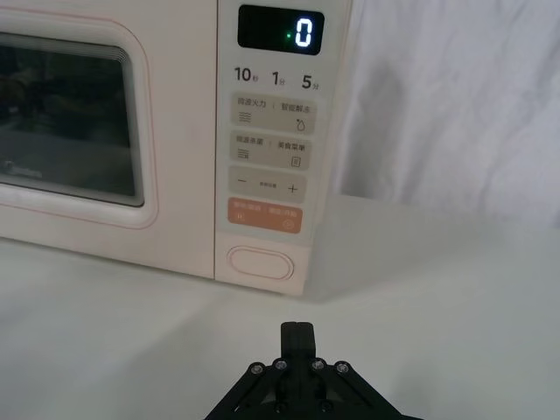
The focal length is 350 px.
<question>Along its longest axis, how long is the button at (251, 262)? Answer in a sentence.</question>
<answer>In the real world, the longest dimension of the button at (251, 262) is about 5.7 centimetres.</answer>
